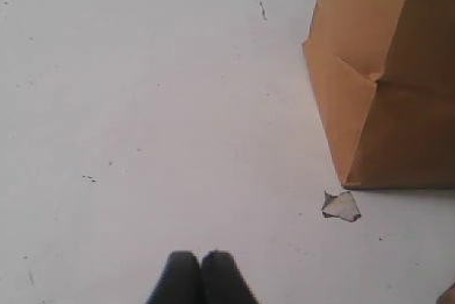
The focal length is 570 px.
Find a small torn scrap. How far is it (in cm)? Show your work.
Location: (339, 206)
Edges: (322, 206), (356, 206)
Apparent span = 356 − 322 = 34 px
Real span ≈ 1.8 cm
Depth = focal length × real span ÷ apparent span = 570 × 1.8 ÷ 34 = 30.2 cm
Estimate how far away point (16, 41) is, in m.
0.43
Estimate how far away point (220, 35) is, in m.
0.44
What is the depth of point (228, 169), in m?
0.33
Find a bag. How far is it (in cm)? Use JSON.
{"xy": [434, 49], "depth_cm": 25.8}
